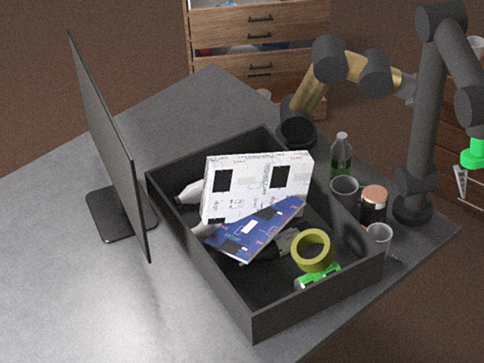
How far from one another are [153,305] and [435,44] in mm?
969

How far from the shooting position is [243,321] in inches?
81.80

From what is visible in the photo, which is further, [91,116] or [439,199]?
[439,199]

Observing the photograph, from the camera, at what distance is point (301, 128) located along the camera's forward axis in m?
2.54

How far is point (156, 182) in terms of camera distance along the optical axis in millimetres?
2428

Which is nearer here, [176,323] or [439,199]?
[176,323]

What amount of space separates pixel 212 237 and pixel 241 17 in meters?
1.62

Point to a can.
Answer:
(373, 205)

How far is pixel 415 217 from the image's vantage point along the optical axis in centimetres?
233.9

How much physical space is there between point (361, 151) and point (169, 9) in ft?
5.23

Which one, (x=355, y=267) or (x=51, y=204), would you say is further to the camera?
(x=51, y=204)

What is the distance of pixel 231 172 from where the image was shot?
2.16 m

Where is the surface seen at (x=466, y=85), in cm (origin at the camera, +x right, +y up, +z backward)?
(48.2, 20.5, -179.1)

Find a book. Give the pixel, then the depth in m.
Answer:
(254, 230), 2.213 m

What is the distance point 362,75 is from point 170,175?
2.040ft

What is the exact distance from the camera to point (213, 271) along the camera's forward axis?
2144mm

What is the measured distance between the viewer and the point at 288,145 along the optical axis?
101.57 inches

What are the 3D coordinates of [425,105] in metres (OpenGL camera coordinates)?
(0.456, 0.189, -2.082)

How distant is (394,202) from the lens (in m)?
2.38
